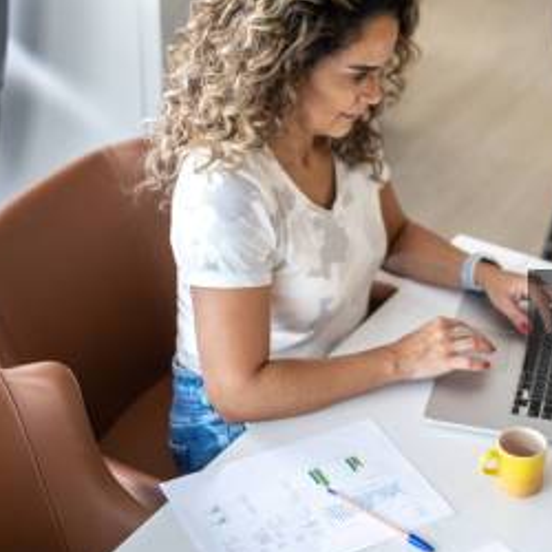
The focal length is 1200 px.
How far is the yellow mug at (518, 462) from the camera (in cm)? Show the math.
Edge pixels: (518, 426), (518, 497)
Actual size ≈ 9.3 cm
Size in pixels = 497 − 426 = 71 px
Distance from the camera = focal length × actual size / size in pixels = 1200 × 9.3 / 71 = 157.2 cm
